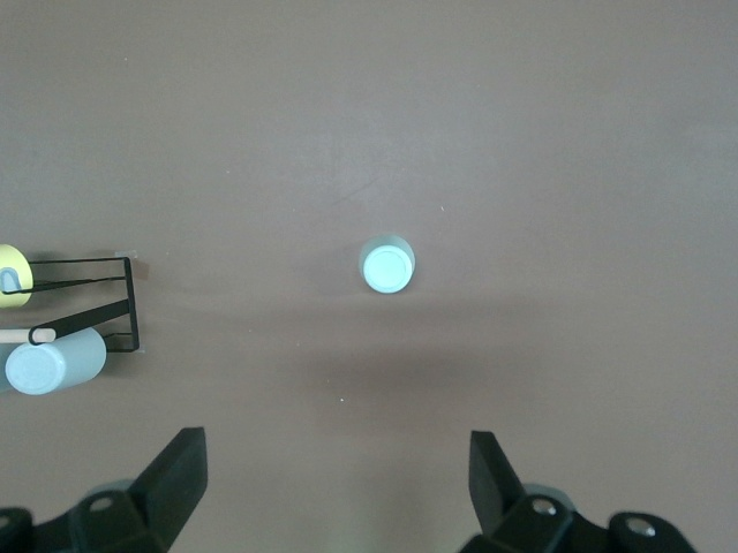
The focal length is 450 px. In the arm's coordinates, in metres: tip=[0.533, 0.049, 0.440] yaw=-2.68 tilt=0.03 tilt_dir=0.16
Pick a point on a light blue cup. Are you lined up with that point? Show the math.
Light blue cup: pixel (62, 363)
Where the gripper would land: (371, 287)
Offset right in the picture: about -0.326 m
Offset up in the picture: about -0.058 m
Picture right, in the arm's axes = (cos(yaw), sin(yaw)) = (cos(-2.68), sin(-2.68)) = (-0.895, -0.445)
Picture up, in the arm's axes = (-sin(yaw), cos(yaw)) = (0.445, -0.895)
Move = offset right * picture right + offset up * picture up = -0.326 * (-0.895, -0.445) + (-0.058) * (0.445, -0.895) = (0.266, 0.197) m
Target = tip + move = (0.533, 0.049) + (0.266, 0.197) = (0.799, 0.246) m
Distance to move = sqrt(0.266^2 + 0.197^2) = 0.331 m
Lined up (within 0.02 m)? 0.331 >= 0.02, so no
